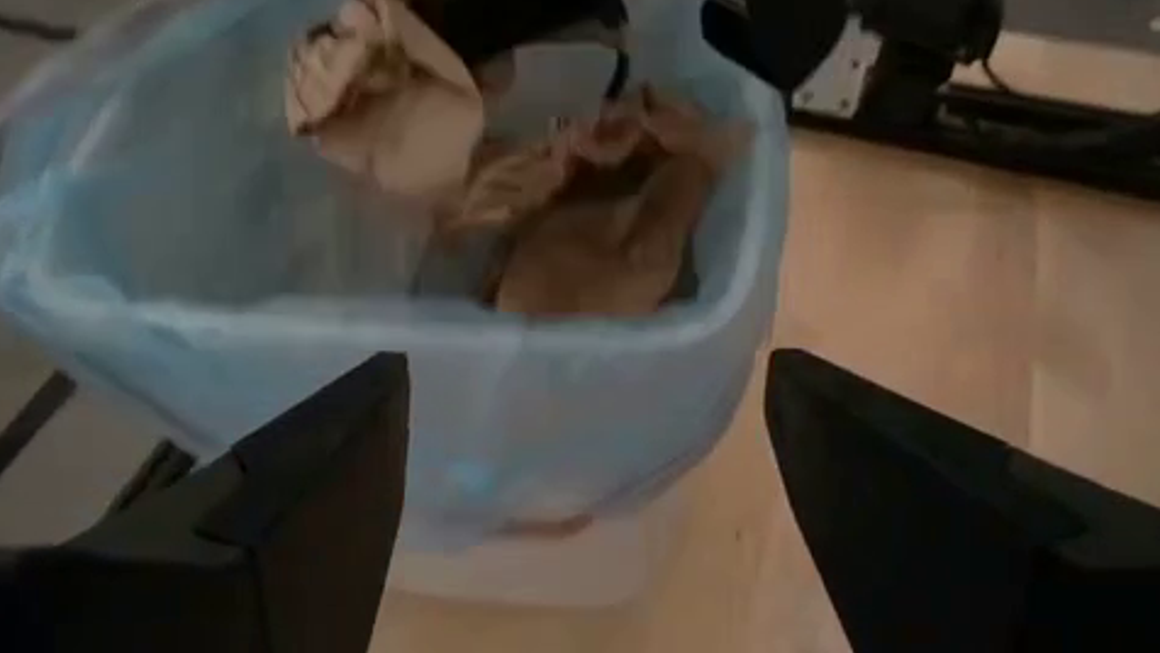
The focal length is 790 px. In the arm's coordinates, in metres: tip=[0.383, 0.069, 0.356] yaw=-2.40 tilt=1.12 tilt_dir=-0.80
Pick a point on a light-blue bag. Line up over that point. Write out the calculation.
Light-blue bag: pixel (171, 244)
Where the gripper would land: below the picture
Error right in the picture ~ -0.146 m
Error up in the picture ~ 0.137 m
Picture right, in the arm's axes = (cos(yaw), sin(yaw)) = (cos(-2.40), sin(-2.40)) = (-0.737, -0.675)
Picture up, in the arm's axes = (-sin(yaw), cos(yaw)) = (0.675, -0.737)
Move = error right * picture right + error up * picture up = -0.146 * (-0.737, -0.675) + 0.137 * (0.675, -0.737) = (0.200, -0.002) m
New position = tip + move = (0.383, 0.069) + (0.200, -0.002) = (0.583, 0.067) m
Distance to move = sqrt(0.200**2 + (-0.002)**2) = 0.200 m
Lined up already (within 0.02 m)? 0.200 >= 0.02, so no
